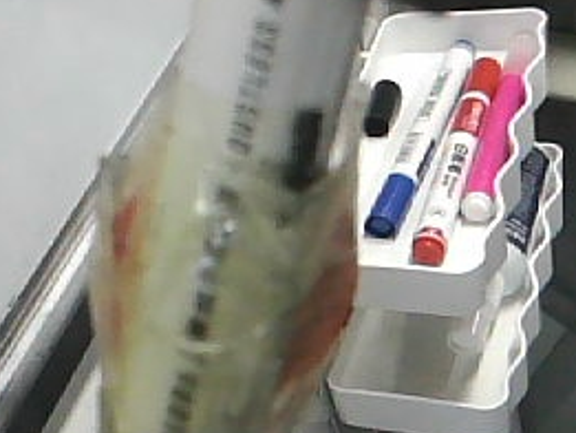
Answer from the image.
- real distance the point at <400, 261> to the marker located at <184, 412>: 15.8 inches.
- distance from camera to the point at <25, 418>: 11.0 inches.
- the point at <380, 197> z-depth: 20.1 inches.
